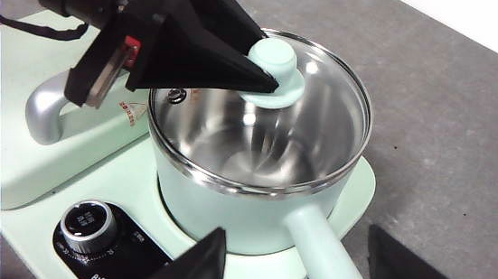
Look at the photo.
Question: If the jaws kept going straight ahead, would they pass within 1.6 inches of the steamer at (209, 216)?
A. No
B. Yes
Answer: A

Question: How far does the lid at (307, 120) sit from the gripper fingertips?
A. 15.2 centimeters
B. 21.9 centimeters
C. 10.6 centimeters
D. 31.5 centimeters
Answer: B

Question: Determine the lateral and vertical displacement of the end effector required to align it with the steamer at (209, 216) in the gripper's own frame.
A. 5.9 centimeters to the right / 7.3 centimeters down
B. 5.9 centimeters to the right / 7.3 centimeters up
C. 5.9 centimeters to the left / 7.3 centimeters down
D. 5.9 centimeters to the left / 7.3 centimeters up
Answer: C

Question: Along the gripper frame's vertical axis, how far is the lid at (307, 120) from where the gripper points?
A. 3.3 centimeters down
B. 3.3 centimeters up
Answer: A

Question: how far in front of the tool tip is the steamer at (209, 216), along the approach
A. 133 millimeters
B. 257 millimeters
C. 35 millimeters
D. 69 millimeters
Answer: A

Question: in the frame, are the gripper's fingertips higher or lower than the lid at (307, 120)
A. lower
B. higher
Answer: A

